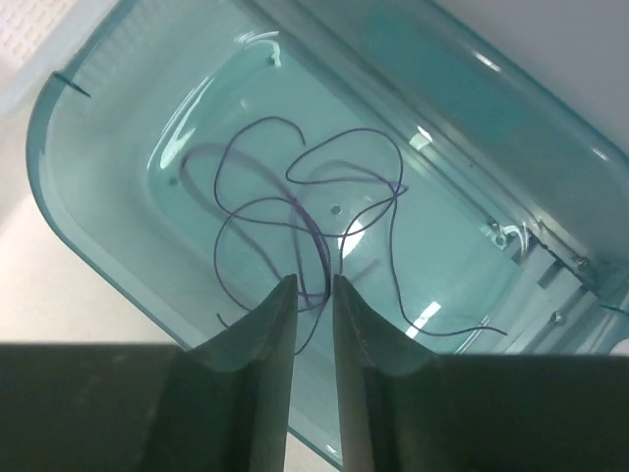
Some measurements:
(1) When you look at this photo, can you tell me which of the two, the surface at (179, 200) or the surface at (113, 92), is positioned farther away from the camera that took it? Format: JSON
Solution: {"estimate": "surface at (179, 200)"}
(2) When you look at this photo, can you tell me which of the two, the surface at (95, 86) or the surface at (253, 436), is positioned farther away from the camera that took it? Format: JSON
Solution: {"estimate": "surface at (95, 86)"}
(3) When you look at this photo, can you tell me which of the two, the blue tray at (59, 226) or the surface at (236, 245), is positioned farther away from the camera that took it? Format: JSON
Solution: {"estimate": "surface at (236, 245)"}
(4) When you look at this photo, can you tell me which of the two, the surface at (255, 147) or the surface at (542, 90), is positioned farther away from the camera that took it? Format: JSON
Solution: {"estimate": "surface at (255, 147)"}
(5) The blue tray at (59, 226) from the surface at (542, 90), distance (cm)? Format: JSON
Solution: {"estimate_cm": 31.8}
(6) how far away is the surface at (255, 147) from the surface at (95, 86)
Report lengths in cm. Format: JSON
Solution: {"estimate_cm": 12.1}
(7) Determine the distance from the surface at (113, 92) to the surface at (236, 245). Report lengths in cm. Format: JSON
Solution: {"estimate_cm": 14.2}
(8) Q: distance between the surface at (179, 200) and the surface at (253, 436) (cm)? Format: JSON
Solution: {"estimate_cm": 28.6}
